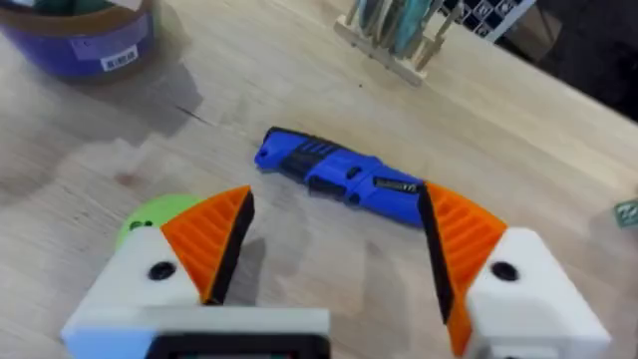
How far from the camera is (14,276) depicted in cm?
27.7

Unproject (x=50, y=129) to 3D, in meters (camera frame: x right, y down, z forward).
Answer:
(-0.240, -0.040, 0.320)

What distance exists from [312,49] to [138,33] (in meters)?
0.191

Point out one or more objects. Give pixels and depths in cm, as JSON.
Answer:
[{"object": "blue screwdriver", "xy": [343, 179], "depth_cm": 33.6}]

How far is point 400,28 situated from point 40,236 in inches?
15.08

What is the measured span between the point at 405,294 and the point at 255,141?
21.0 cm

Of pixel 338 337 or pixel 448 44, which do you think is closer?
pixel 338 337

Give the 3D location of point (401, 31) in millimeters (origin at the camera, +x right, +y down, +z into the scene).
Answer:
(84, -154, 393)

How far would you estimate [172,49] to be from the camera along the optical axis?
380 millimetres

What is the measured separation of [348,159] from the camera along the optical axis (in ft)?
1.121

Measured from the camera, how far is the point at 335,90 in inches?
16.38

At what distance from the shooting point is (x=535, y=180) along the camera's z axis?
444 mm

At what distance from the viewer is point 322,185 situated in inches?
13.40

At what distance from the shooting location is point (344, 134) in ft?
1.306

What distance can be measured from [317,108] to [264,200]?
0.400 feet

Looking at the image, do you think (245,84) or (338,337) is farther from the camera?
(245,84)

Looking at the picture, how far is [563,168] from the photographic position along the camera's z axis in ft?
1.523
